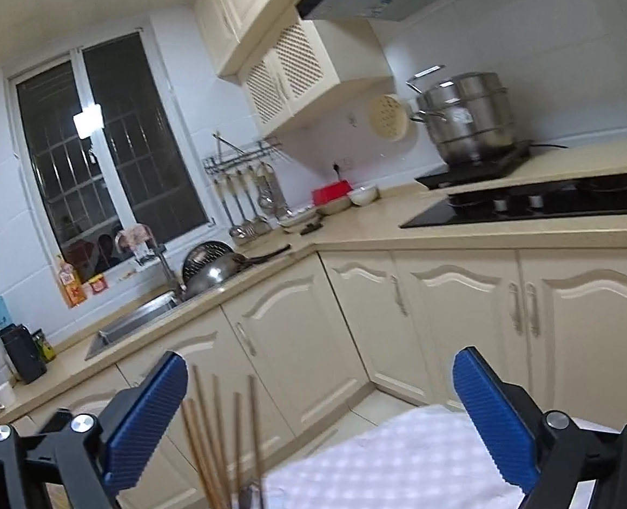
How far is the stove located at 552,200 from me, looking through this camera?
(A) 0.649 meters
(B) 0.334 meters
A
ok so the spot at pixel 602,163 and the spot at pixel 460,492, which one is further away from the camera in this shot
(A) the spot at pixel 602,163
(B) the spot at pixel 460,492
A
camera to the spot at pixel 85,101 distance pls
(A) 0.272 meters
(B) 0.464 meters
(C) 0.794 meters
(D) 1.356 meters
D
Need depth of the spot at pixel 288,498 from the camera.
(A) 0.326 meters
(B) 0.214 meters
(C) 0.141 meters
A
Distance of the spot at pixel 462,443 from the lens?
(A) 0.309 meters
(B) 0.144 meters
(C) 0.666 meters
A
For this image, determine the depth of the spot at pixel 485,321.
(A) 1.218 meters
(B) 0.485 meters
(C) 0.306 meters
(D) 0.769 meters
D
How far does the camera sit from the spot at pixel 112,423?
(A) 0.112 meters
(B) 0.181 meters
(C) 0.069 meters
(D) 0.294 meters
C
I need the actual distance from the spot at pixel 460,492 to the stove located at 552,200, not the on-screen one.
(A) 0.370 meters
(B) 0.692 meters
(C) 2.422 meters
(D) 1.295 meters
B
